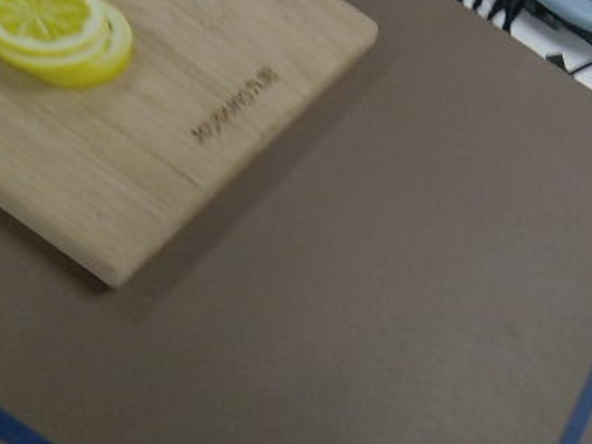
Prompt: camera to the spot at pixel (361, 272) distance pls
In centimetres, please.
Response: 38.7 centimetres

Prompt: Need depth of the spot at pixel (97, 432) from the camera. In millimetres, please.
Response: 324 millimetres

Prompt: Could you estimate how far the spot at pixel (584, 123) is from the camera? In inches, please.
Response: 18.6 inches

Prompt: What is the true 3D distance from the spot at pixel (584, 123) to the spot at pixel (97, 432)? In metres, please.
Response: 0.326 metres

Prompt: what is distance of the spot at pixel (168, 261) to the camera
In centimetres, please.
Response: 36.3 centimetres

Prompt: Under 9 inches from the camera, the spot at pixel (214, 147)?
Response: no

